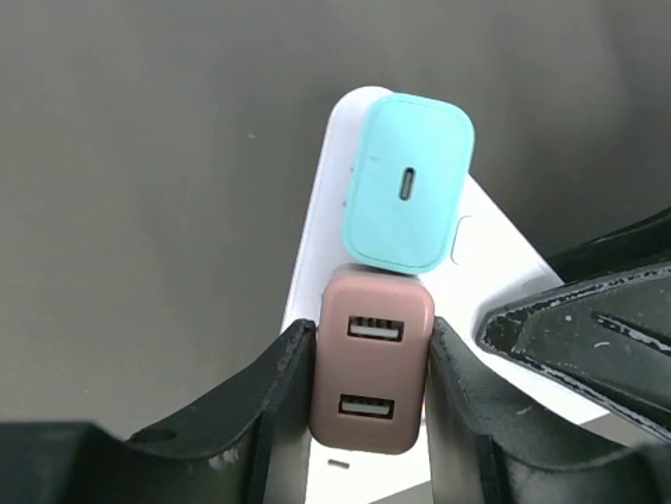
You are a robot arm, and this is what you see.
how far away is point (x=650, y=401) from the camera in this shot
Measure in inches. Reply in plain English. Point (x=650, y=401) has a depth from the camera of 6.2 in.
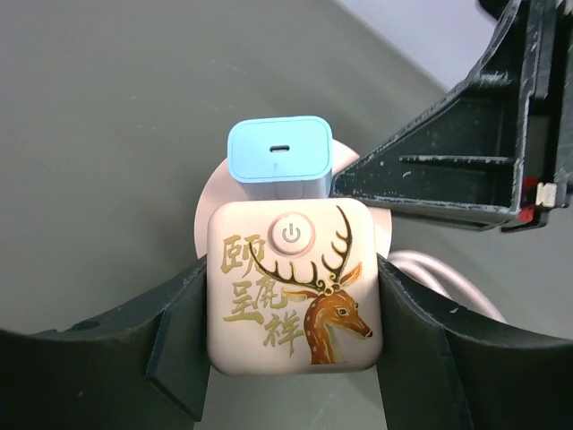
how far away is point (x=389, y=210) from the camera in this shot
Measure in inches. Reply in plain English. Point (x=389, y=210) has a depth from the camera of 6.9 in.
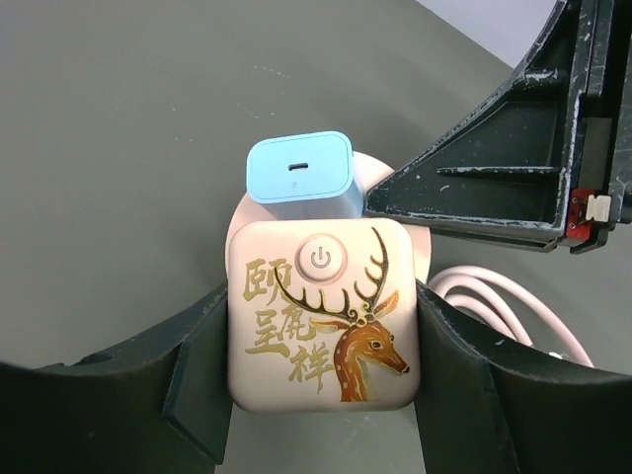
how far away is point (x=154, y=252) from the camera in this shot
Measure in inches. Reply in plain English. Point (x=154, y=252) has a depth from the camera of 8.3 in.
